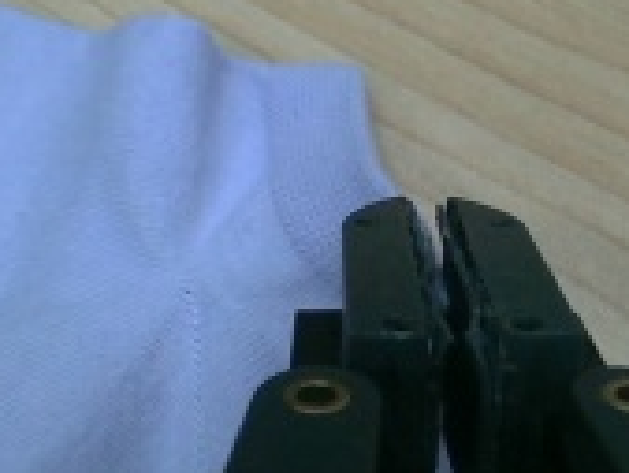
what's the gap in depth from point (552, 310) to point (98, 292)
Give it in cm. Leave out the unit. 5.4
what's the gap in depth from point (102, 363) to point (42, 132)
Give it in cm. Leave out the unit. 2.3
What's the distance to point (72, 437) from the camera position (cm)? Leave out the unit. 12.3
